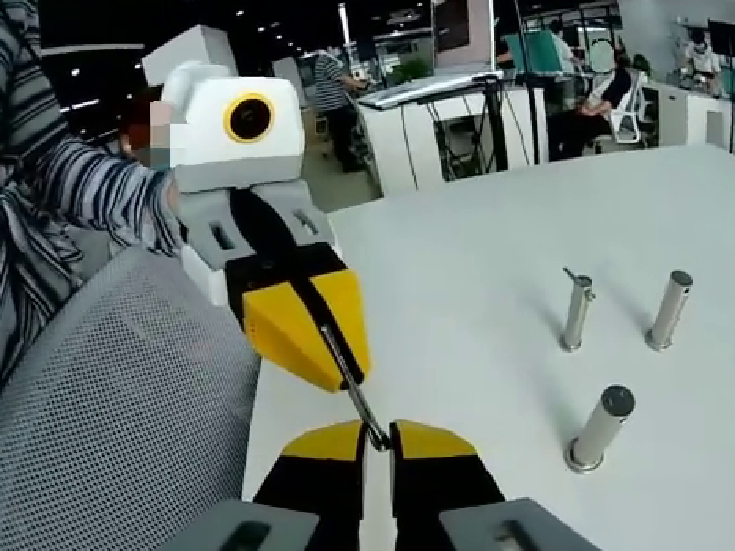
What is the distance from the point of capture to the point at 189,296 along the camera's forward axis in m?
0.29

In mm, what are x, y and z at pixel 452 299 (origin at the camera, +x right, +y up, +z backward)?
(81, -23, -308)

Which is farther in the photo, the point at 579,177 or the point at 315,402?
the point at 579,177

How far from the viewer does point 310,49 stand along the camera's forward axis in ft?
12.15

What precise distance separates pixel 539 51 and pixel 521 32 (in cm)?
13.2

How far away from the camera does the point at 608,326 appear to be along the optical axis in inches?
8.82

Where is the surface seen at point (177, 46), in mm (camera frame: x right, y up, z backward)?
(-2161, 2627, -2654)

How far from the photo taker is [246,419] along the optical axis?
0.879 ft

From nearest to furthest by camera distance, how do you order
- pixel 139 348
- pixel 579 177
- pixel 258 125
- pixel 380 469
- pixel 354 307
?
1. pixel 354 307
2. pixel 258 125
3. pixel 380 469
4. pixel 139 348
5. pixel 579 177

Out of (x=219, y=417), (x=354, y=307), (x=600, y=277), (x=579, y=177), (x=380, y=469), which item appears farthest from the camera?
(x=579, y=177)

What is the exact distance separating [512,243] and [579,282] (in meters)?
0.17

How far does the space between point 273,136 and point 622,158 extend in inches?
27.21

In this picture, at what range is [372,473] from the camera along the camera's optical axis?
0.610 ft

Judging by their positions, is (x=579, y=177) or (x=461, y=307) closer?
(x=461, y=307)

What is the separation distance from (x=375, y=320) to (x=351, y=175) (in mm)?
3223

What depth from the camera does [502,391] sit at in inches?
8.36

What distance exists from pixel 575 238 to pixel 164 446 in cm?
45.6

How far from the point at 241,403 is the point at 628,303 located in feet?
1.21

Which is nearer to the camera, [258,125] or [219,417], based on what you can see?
[258,125]

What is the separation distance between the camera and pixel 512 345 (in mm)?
243

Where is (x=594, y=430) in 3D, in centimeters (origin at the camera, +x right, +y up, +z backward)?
(11.7, -7.9, -12.8)

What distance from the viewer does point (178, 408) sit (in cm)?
21.9

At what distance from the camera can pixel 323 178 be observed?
11.325ft
